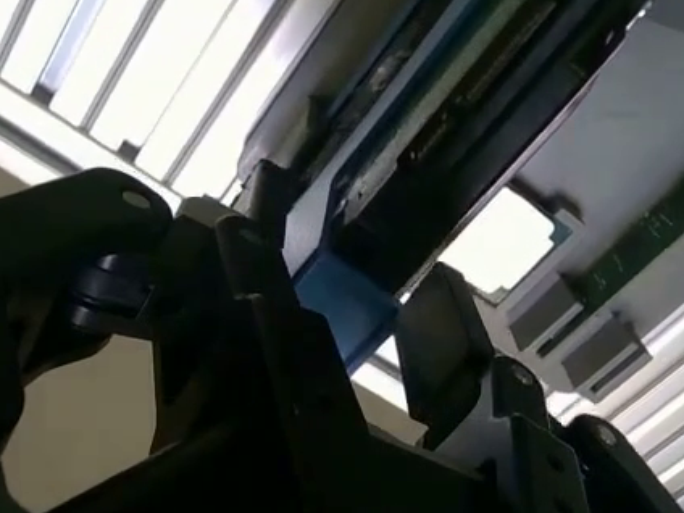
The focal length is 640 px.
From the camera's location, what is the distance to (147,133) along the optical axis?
0.893 ft

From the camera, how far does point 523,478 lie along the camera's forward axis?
0.087 m

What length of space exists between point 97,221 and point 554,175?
20.8 cm

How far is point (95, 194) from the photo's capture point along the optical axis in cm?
10.4

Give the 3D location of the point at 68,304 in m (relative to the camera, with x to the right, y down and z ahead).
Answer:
(-0.042, 0.007, 0.097)

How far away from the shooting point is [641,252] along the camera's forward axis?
0.878 ft

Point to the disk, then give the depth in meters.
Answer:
[458, 99], 0.107 meters

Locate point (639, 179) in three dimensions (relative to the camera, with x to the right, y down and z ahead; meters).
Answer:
(0.121, -0.031, 0.263)

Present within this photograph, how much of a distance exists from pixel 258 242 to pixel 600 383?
0.752 ft

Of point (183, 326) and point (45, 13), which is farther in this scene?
point (45, 13)

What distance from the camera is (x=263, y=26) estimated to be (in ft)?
0.816

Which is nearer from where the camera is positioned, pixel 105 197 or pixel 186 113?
pixel 105 197

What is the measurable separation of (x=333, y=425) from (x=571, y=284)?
230mm

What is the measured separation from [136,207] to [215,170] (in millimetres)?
178

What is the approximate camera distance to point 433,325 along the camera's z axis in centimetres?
13.9

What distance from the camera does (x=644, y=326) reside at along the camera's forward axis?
0.978 feet

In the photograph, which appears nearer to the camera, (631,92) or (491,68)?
(491,68)

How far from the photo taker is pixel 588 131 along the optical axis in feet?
0.833
